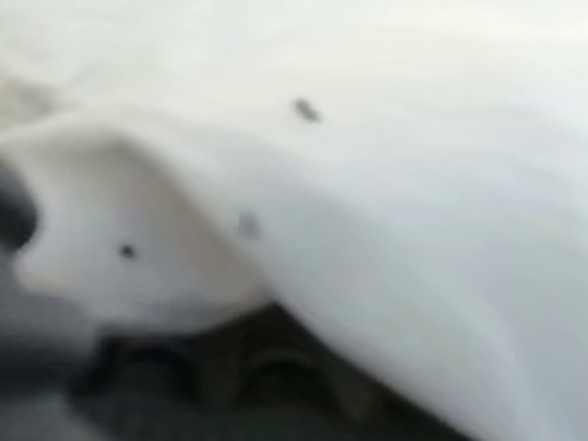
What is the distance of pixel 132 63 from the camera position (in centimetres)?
36.7

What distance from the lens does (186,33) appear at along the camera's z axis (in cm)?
39.4

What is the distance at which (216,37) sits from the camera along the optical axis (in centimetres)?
39.7

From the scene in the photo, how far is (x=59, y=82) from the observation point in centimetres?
35.8
